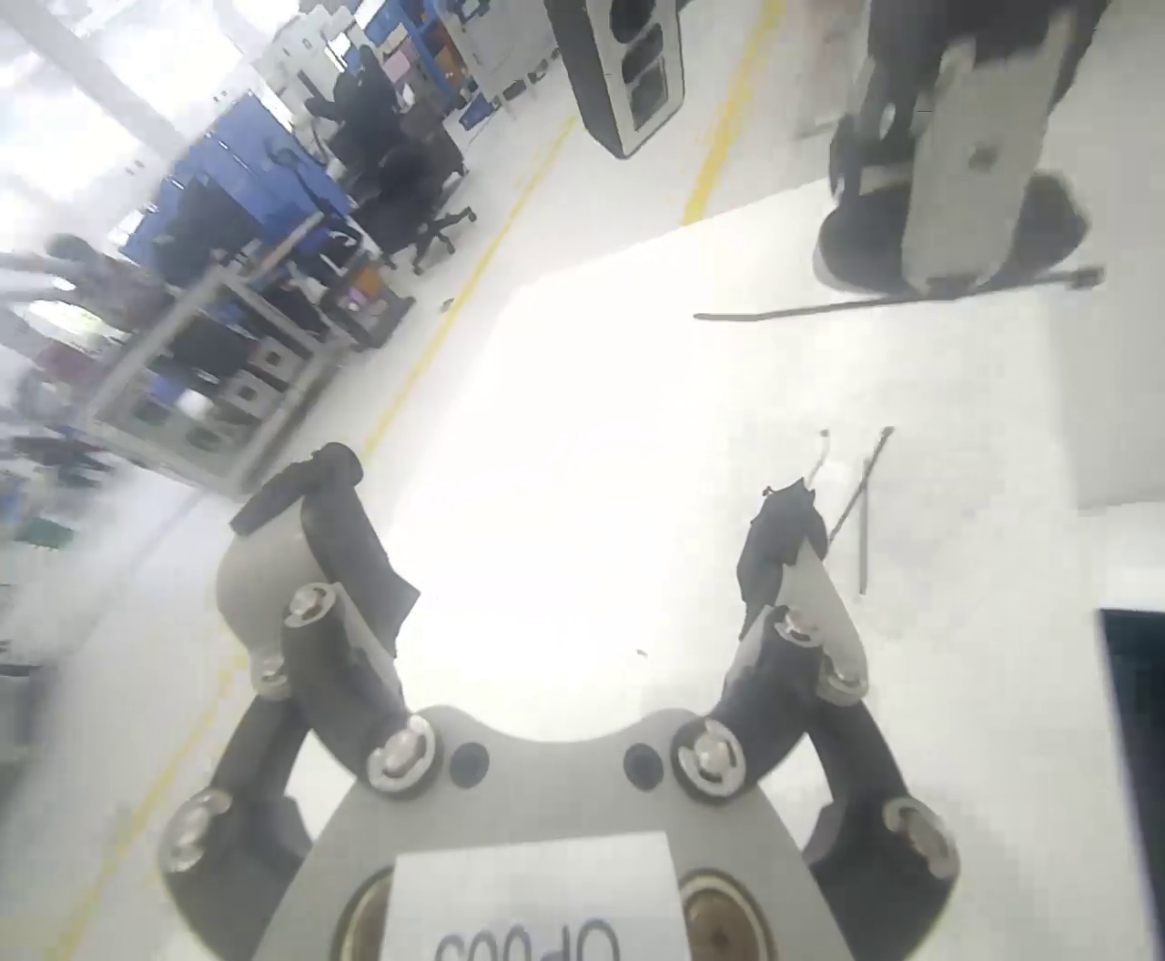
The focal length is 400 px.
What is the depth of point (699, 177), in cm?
184.7
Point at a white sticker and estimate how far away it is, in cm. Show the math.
Position in the image: (584, 899)
Opposite edges: (390, 896), (678, 896)
Size in pixels = 678 - 390 = 288 px
Physical size ≈ 3.4 cm
Distance = focal length × physical size / size in pixels = 400 × 3.4 / 288 = 4.7 cm
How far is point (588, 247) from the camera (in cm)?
205.2
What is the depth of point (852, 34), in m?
1.755
